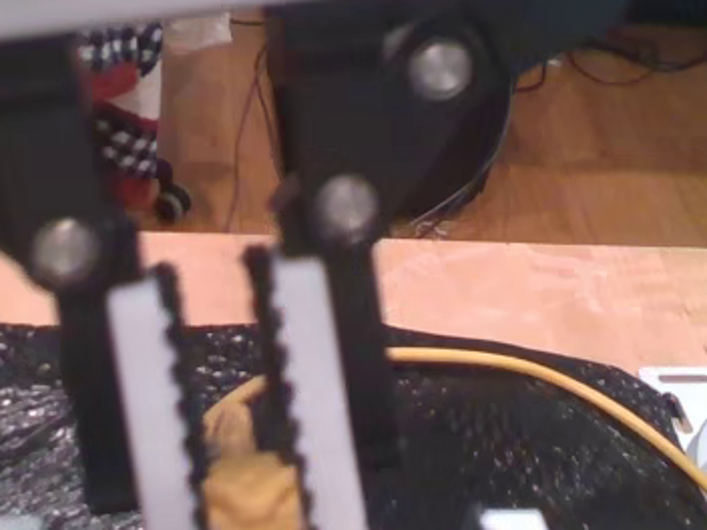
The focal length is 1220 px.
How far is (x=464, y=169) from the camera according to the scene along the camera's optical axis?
5.901 feet

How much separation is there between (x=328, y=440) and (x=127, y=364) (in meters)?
0.024

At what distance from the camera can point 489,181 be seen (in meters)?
1.939

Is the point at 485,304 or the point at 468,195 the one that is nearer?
the point at 485,304

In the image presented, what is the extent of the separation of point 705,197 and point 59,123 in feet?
6.434

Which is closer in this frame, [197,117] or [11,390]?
[11,390]

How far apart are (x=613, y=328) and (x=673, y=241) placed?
1.251 meters

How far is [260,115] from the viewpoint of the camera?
1.981 meters

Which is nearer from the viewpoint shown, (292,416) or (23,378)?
(292,416)

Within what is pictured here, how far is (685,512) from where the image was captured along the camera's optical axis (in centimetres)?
51.6

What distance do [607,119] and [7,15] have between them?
2076 mm

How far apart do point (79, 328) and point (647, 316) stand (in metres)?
0.611

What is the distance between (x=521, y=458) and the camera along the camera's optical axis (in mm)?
517

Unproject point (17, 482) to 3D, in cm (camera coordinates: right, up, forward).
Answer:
(-13.0, -8.4, 47.0)

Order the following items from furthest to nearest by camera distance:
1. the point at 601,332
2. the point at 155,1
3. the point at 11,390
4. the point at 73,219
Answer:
the point at 601,332 > the point at 11,390 > the point at 73,219 > the point at 155,1

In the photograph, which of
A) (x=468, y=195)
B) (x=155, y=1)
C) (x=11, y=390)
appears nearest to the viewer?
(x=155, y=1)

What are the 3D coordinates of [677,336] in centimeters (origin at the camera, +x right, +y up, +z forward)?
(18.3, -4.0, 70.6)

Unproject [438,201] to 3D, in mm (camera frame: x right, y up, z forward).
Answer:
(127, 94, 1825)

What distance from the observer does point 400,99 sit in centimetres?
13.6

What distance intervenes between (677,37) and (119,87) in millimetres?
1480

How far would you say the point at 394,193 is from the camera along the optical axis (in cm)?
14.0

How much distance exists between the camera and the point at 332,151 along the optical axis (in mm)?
136

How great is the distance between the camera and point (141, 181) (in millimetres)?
1307
